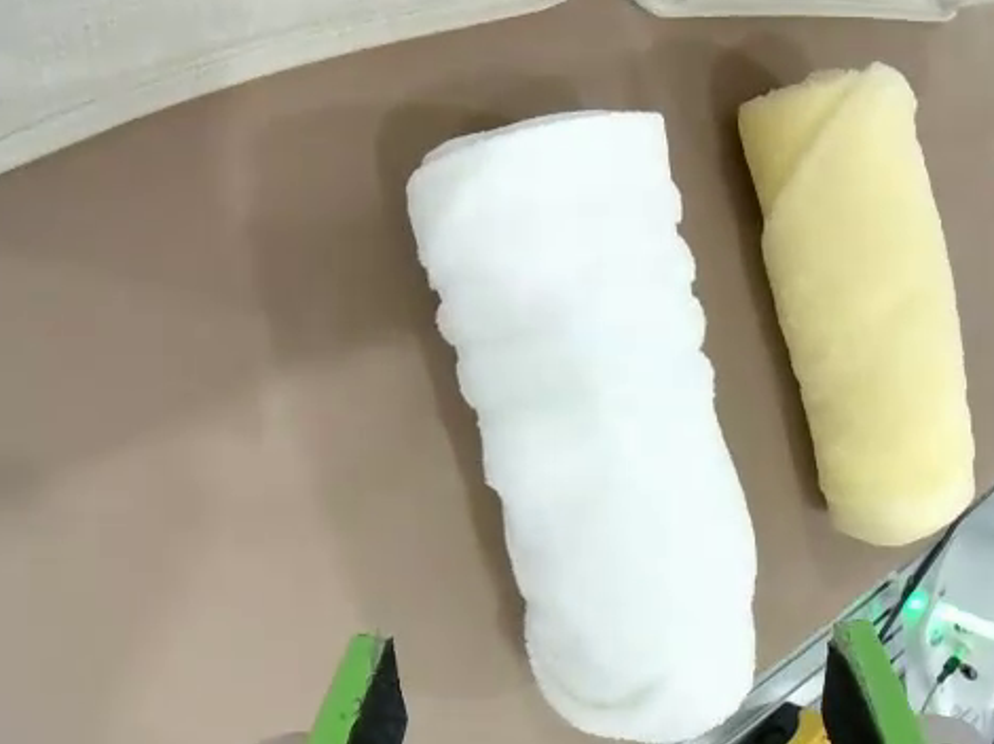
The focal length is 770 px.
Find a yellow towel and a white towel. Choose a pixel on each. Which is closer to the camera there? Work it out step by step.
Yellow towel: pixel (857, 299), depth ≈ 30.0 cm
White towel: pixel (593, 466), depth ≈ 22.6 cm
Compare the depths: 22.6 < 30.0
Closer to the camera: white towel
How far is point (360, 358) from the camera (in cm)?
24.6
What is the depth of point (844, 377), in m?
0.316
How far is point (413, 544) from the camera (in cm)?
26.3
